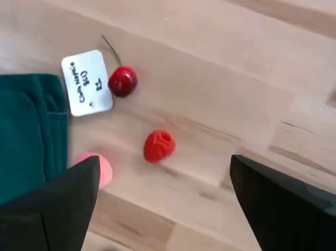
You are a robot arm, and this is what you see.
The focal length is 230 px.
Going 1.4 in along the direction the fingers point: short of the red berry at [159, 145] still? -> Yep
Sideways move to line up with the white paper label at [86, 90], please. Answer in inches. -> 2.4 in to the left
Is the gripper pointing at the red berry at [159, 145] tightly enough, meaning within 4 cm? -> Yep
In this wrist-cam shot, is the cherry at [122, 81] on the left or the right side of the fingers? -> Left
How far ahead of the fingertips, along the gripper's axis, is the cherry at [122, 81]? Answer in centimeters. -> 7.2 cm
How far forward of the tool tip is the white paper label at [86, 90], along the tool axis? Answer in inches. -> 3.5 in
